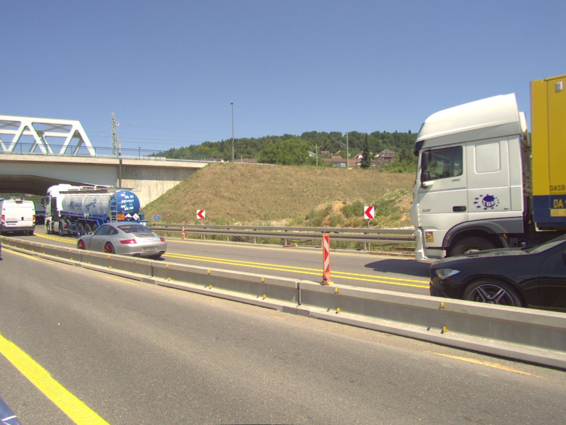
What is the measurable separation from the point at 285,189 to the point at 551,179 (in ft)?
117

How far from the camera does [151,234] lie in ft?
36.1

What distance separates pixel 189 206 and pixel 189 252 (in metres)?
20.5

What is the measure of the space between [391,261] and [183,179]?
38.0 metres

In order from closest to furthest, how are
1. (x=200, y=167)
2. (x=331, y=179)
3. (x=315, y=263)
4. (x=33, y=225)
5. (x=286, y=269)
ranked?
(x=286, y=269)
(x=315, y=263)
(x=33, y=225)
(x=200, y=167)
(x=331, y=179)

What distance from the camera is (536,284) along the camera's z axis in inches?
170

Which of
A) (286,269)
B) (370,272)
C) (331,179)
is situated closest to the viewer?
(370,272)

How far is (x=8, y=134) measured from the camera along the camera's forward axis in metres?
58.8

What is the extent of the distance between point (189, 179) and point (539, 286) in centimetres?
4116

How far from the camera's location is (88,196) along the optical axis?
21822 mm

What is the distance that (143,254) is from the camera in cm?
1034

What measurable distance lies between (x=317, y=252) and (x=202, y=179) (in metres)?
28.5

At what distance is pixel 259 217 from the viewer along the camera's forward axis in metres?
35.1

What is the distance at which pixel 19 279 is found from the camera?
8.40m

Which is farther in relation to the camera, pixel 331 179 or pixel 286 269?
pixel 331 179

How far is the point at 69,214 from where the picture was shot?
2287 cm

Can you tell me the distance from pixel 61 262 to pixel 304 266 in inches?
305

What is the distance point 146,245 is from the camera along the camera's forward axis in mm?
10434

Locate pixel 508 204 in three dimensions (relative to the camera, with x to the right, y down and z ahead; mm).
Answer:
(4581, -167, 7497)

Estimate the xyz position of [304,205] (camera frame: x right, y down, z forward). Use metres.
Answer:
(2.34, -0.77, 39.63)

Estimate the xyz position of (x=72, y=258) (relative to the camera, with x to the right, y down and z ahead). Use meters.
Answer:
(-6.59, 1.39, 10.65)

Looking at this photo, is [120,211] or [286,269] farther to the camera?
[120,211]

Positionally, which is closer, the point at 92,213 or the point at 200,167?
the point at 92,213
